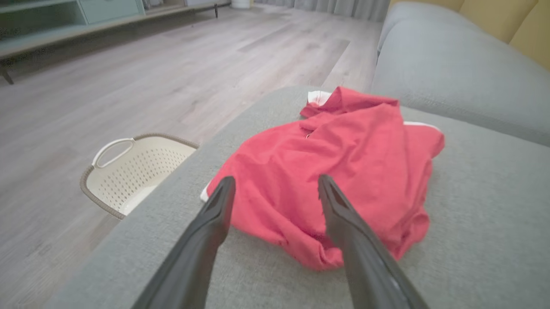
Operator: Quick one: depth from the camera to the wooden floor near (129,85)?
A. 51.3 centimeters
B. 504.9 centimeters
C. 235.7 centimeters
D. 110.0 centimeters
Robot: D
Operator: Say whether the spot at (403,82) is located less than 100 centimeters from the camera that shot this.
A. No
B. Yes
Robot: B
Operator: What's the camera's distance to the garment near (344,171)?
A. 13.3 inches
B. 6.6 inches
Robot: B
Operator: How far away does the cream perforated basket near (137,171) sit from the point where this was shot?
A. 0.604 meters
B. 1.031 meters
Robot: A
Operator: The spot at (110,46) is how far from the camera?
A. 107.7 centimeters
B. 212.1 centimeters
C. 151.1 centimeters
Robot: C
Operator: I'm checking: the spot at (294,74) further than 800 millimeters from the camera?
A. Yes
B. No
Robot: A
